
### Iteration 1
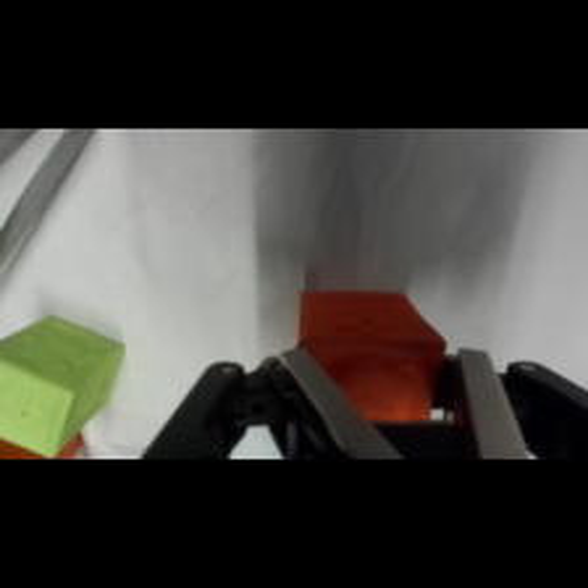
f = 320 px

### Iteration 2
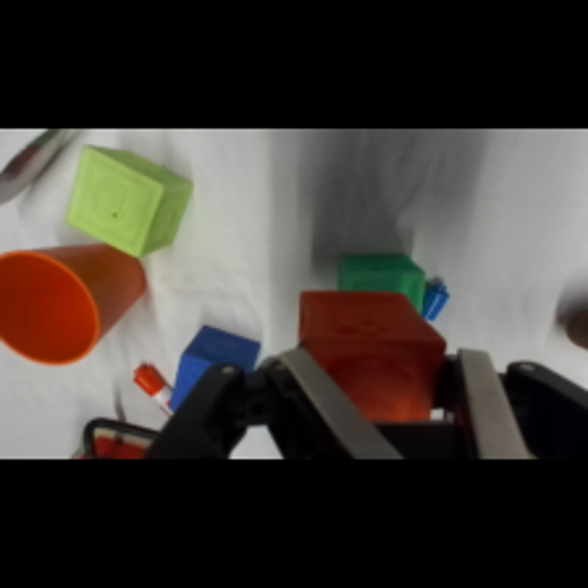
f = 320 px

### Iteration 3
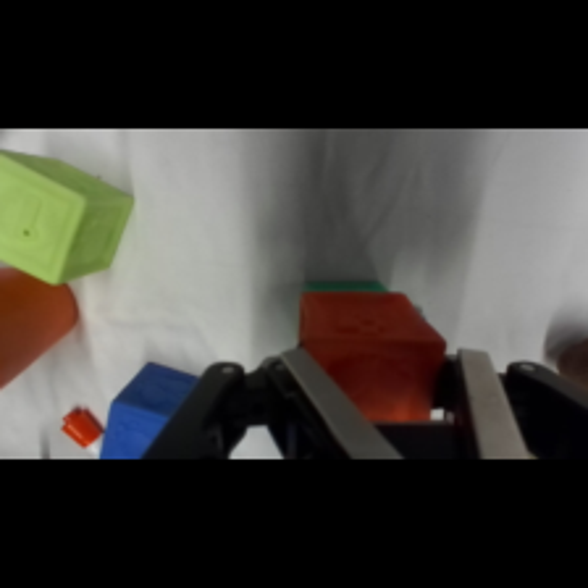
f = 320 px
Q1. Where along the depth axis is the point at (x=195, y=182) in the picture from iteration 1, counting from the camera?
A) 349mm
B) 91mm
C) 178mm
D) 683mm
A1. C)


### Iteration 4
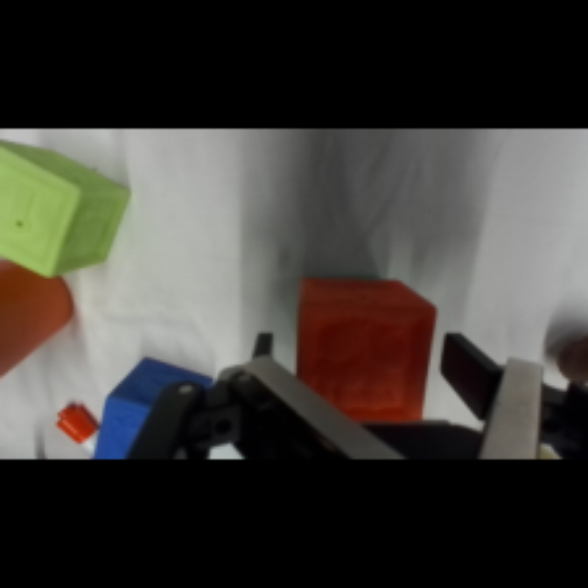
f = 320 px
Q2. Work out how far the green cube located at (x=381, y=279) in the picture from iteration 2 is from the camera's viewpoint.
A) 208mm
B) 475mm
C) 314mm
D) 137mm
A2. A)

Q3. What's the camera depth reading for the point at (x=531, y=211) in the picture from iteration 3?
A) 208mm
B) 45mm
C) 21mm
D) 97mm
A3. A)

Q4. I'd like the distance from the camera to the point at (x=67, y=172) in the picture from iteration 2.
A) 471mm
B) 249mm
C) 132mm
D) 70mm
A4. B)

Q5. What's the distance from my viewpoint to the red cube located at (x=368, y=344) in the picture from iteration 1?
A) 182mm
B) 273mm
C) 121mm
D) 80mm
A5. C)

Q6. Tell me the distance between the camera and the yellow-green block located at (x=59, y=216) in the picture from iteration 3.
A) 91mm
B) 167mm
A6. B)

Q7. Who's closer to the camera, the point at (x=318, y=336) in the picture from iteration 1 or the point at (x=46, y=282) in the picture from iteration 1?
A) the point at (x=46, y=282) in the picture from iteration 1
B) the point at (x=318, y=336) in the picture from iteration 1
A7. B)

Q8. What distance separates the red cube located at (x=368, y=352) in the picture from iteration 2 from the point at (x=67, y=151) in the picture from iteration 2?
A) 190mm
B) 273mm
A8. B)

